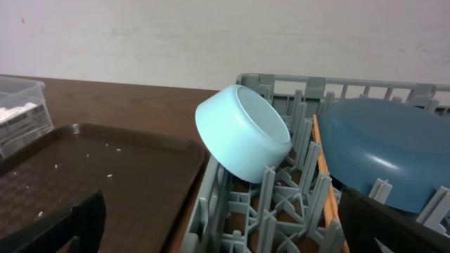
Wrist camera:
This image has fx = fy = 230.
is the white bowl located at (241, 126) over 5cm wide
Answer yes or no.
Yes
